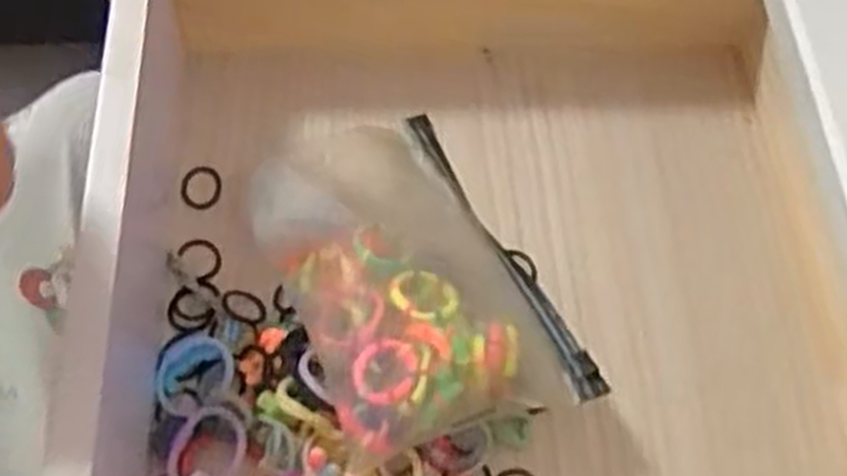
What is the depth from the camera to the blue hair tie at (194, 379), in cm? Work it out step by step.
Edge pixels: (190, 333), (190, 415)
True size across the line of sight ≈ 3.4 cm
Size in pixels = 415 - 333 = 82 px
Focal length ≈ 990 px
Depth = focal length · true size / size in pixels = 990 · 3.4 / 82 = 41.0 cm
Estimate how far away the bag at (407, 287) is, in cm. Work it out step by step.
Edge pixels: (339, 126), (477, 421)
True size across the line of sight ≈ 13.9 cm
Size in pixels = √((477 - 339)² + (421 - 126)²) = 326 px
Depth = focal length · true size / size in pixels = 990 · 13.9 / 326 = 42.2 cm
